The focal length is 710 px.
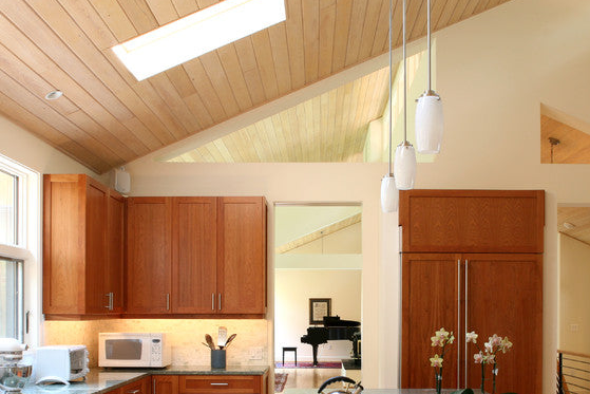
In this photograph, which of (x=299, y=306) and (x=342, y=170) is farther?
(x=299, y=306)

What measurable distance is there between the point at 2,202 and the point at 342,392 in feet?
8.69

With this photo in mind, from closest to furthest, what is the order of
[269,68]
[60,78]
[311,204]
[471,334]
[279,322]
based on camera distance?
[471,334] → [60,78] → [269,68] → [311,204] → [279,322]

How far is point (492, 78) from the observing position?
593 cm

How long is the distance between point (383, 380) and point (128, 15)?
354cm

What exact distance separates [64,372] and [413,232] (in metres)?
2.69

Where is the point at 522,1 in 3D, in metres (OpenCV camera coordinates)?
(1.94, -1.66, 6.00)

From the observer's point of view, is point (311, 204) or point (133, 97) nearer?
point (133, 97)

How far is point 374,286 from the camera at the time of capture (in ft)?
19.3

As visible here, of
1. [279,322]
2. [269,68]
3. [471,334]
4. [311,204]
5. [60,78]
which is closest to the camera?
[471,334]

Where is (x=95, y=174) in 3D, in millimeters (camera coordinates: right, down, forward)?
(-1661, -182, 5973)

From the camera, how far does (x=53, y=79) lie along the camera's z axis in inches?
157

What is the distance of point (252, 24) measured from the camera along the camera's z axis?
4377 mm

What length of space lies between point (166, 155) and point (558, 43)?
3464 mm

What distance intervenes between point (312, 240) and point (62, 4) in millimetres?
11728

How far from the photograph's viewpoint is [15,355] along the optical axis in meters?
3.80

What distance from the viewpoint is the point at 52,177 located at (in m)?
4.88

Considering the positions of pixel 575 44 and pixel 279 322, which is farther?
pixel 279 322

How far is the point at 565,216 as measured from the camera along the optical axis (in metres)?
9.00

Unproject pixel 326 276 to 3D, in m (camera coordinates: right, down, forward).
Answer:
(0.73, 1.80, 16.02)

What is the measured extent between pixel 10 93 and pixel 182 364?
286cm

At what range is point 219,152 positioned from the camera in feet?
20.0

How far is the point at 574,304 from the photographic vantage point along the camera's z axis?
10.3m
